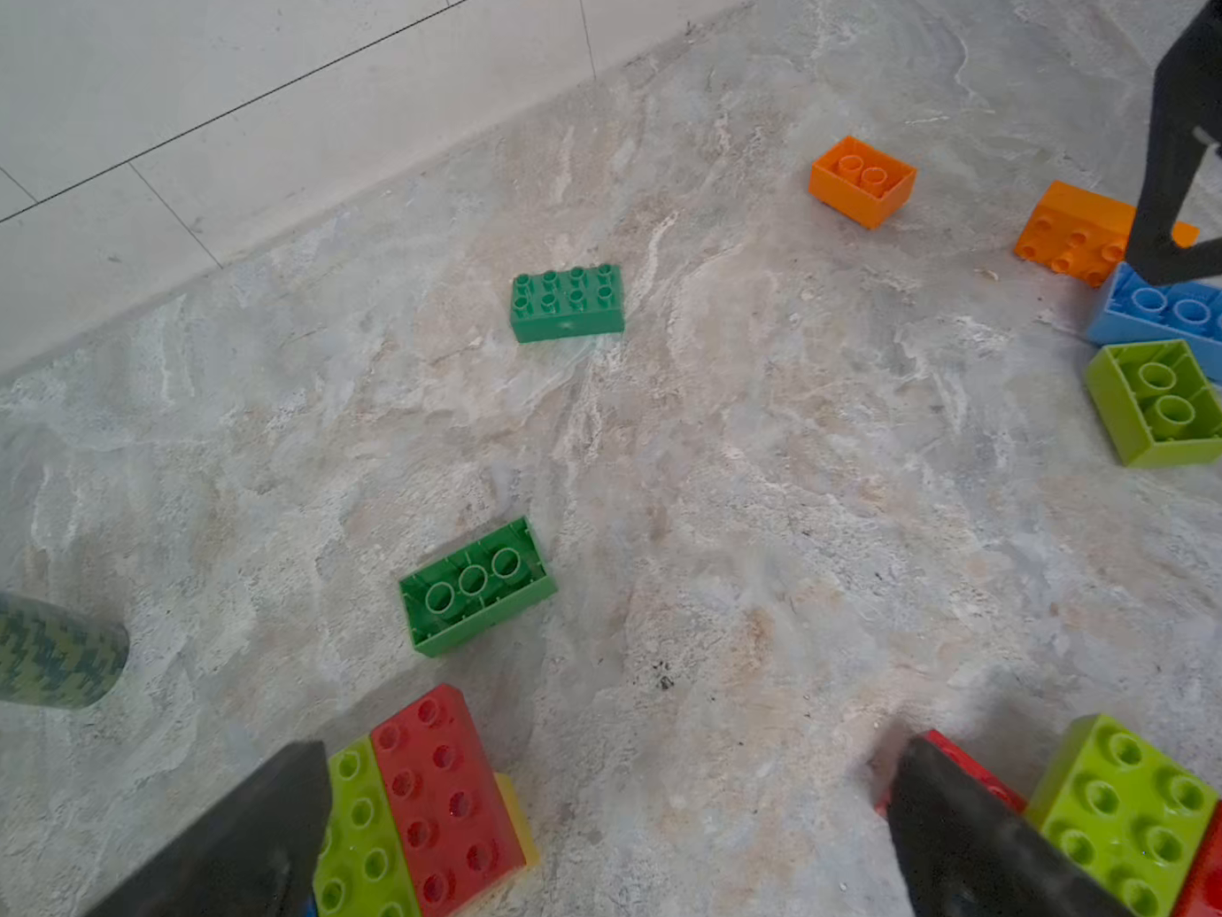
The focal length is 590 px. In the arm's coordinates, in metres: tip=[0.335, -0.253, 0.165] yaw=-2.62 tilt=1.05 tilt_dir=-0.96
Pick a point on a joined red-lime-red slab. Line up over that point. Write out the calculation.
Joined red-lime-red slab: pixel (1144, 834)
Where the gripper would land: (674, 802)
Gap right in the image ≈ 0.136 m
Gap up in the image ≈ -0.010 m
Image right, in the arm's axes = (cos(yaw), sin(yaw)) = (cos(-2.62), sin(-2.62)) = (-0.867, -0.498)
Image up, in the arm's axes = (-sin(yaw), cos(yaw)) = (0.498, -0.867)
Move = gap right * image right + gap up * image up = 0.136 * (-0.867, -0.498) + (-0.010) * (0.498, -0.867) = (-0.123, -0.059) m
Goal = tip + move = (0.335, -0.253) + (-0.123, -0.059) = (0.212, -0.312) m
Length of the move = sqrt((-0.123)^2 + (-0.059)^2) = 0.136 m
Lined up already (within 0.02 m)? 0.136 >= 0.02, so no
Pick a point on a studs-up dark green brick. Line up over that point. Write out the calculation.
Studs-up dark green brick: pixel (566, 305)
Where the gripper would land: (674, 802)
Gap right in the image ≈ -0.045 m
Gap up in the image ≈ 0.219 m
Image right, in the arm's axes = (cos(yaw), sin(yaw)) = (cos(-2.62), sin(-2.62)) = (-0.867, -0.498)
Image up, in the arm's axes = (-sin(yaw), cos(yaw)) = (0.498, -0.867)
Move = gap right * image right + gap up * image up = -0.045 * (-0.867, -0.498) + 0.219 * (0.498, -0.867) = (0.148, -0.167) m
Goal = tip + move = (0.335, -0.253) + (0.148, -0.167) = (0.483, -0.420) m
Length of the move = sqrt(0.148^2 + (-0.167)^2) = 0.223 m
Lined up already (within 0.02 m)? 0.223 >= 0.02, so no
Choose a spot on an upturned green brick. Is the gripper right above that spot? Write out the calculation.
Upturned green brick: pixel (477, 585)
Where the gripper would land: (674, 802)
Gap right in the image ≈ -0.082 m
Gap up in the image ≈ 0.078 m
Image right, in the arm's axes = (cos(yaw), sin(yaw)) = (cos(-2.62), sin(-2.62)) = (-0.867, -0.498)
Image up, in the arm's axes = (-sin(yaw), cos(yaw)) = (0.498, -0.867)
Move = gap right * image right + gap up * image up = -0.082 * (-0.867, -0.498) + 0.078 * (0.498, -0.867) = (0.110, -0.027) m
Goal = tip + move = (0.335, -0.253) + (0.110, -0.027) = (0.445, -0.280) m
Length of the move = sqrt(0.110^2 + (-0.027)^2) = 0.113 m
Lined up (within 0.02 m)? 0.113 >= 0.02, so no
